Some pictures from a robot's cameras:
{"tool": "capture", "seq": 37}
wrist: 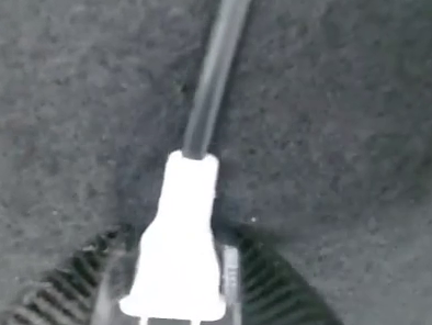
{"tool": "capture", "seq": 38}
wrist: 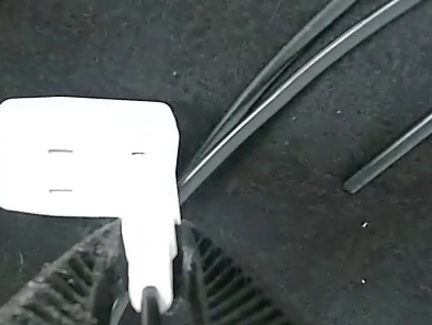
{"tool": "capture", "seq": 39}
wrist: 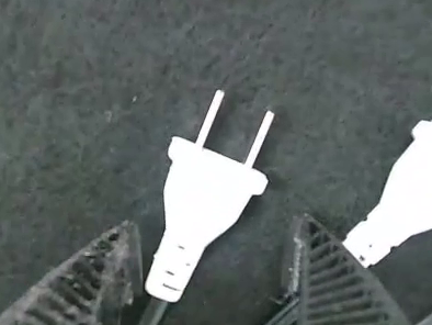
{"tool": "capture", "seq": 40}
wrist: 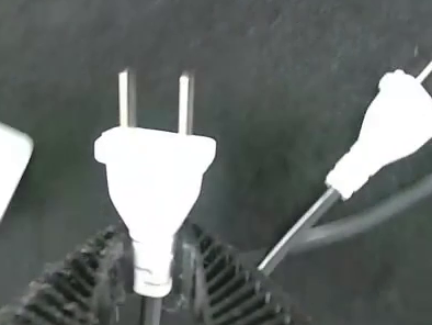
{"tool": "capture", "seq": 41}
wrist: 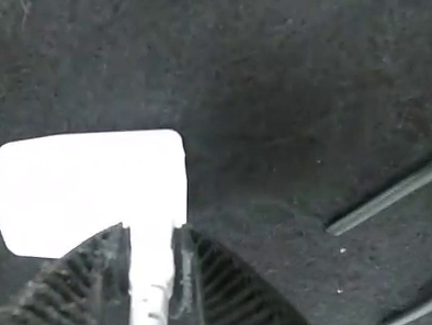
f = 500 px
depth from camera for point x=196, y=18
About 11.2 centimeters from the camera.
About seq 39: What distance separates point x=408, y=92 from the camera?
12.7 centimeters or so.
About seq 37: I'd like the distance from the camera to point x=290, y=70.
Maybe 9.1 centimeters.
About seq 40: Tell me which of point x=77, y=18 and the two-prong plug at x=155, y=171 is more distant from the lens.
Probably point x=77, y=18.
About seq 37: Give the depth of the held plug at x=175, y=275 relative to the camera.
That's 10.7 centimeters.
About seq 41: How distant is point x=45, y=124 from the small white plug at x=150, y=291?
About 5.0 centimeters.
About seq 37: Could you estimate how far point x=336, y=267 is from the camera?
It's about 12.1 centimeters away.
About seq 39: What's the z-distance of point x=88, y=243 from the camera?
12.2 centimeters.
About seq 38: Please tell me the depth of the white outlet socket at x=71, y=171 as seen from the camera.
Around 12.6 centimeters.
